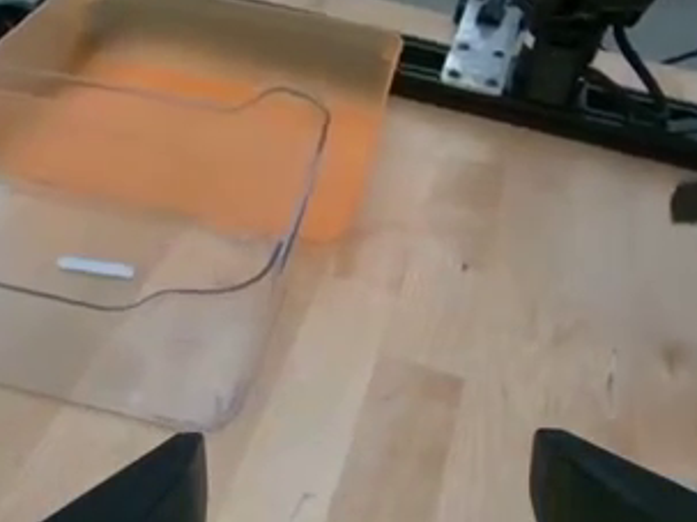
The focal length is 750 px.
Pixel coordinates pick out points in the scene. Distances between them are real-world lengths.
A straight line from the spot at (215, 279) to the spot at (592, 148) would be 33.3 cm long.
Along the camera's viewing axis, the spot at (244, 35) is 59.0 cm out.
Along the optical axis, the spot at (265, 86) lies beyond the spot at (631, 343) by 15.0 cm.
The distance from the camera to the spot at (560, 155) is 59.4 cm.
